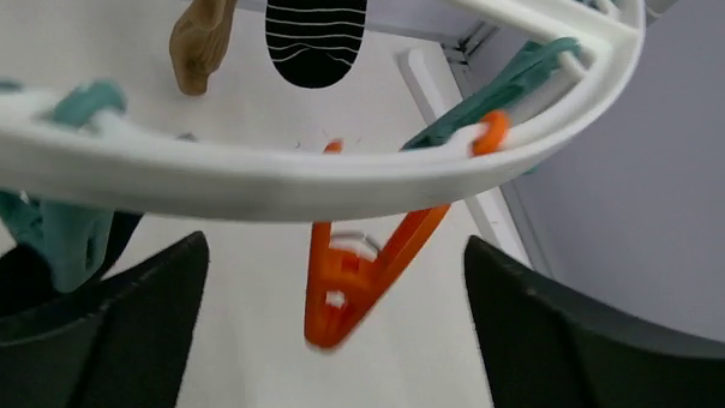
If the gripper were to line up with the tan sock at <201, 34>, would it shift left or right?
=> Looks like left.
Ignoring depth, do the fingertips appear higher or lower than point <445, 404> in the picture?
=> The fingertips are higher in the picture.
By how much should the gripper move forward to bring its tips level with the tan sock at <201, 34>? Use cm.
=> Looks like 27.2 centimetres.
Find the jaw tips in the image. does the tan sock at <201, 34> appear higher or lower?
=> In the image, the tan sock at <201, 34> appears higher than the jaw tips.
